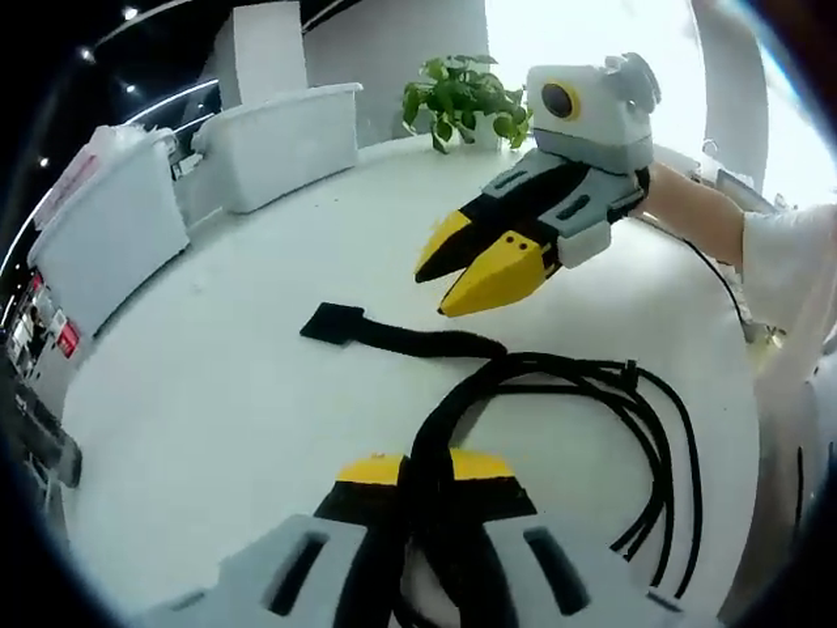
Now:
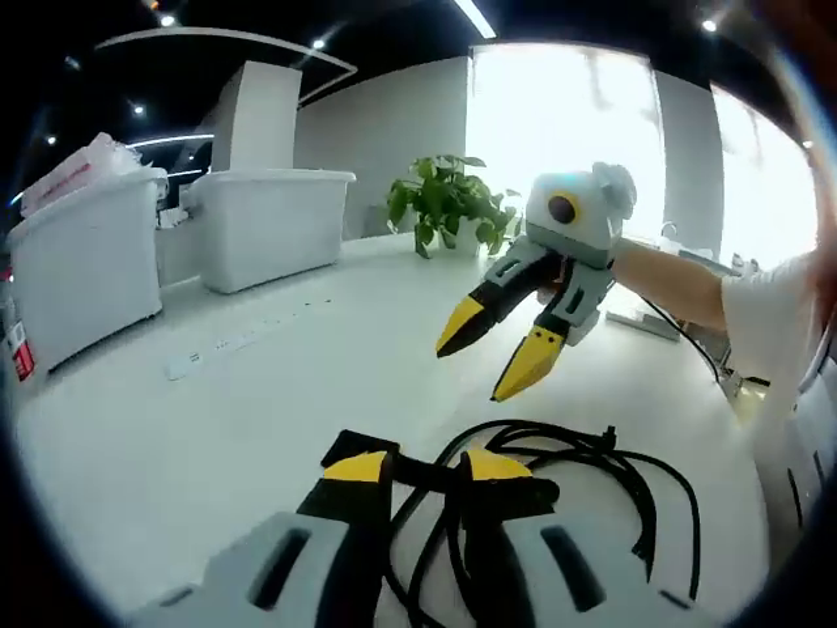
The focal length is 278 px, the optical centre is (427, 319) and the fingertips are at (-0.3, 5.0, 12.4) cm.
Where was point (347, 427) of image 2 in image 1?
[327, 300]
